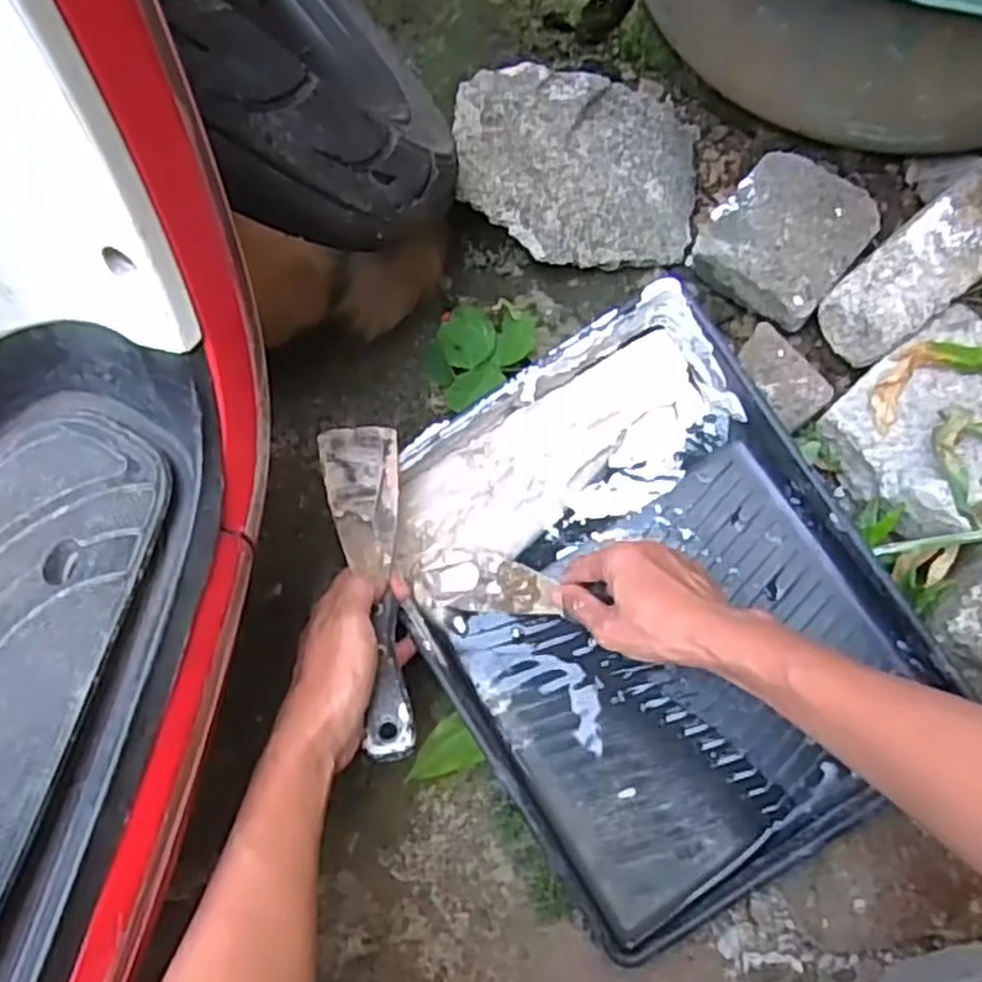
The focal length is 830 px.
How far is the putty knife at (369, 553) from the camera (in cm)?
49.8
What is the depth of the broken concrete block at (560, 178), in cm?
67.4
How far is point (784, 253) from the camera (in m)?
0.631
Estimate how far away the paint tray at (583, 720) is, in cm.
54.6
